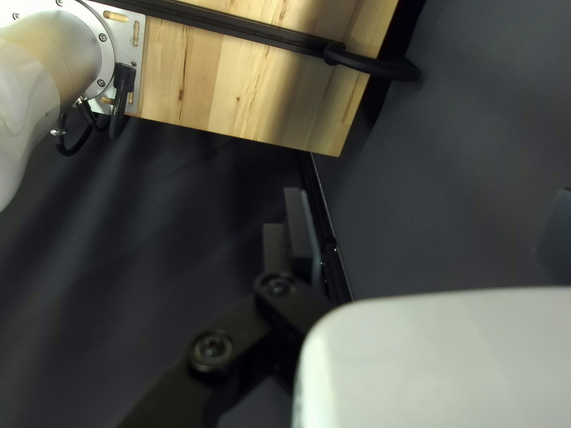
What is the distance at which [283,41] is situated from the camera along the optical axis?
0.50 meters

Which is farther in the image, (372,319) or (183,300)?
(183,300)

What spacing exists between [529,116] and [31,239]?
76.7cm

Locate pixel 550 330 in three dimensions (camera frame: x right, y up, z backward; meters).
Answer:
(0.044, -0.020, -0.074)

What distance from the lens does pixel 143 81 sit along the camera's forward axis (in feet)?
1.71

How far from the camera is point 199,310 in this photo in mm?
706

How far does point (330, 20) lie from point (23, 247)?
2.060 feet

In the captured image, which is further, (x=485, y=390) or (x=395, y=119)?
(x=395, y=119)

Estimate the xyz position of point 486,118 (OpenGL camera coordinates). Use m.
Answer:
(0.222, 0.106, -0.486)

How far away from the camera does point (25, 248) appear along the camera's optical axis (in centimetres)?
71.0

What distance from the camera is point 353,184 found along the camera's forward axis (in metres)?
0.85

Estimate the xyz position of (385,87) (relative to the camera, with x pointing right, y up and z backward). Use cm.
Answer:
(16.5, 20.9, -71.1)

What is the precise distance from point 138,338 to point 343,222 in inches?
18.54

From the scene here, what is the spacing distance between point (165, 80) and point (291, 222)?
464 mm

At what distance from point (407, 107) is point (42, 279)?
651 millimetres

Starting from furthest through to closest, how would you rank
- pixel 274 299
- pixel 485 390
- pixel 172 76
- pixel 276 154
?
pixel 276 154, pixel 172 76, pixel 274 299, pixel 485 390

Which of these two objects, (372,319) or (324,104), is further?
(324,104)

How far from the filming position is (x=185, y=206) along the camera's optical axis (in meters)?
0.87

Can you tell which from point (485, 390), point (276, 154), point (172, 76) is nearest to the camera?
point (485, 390)

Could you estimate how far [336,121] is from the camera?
1.932 ft

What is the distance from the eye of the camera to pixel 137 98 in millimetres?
534

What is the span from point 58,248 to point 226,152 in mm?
460

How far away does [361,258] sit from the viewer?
807mm
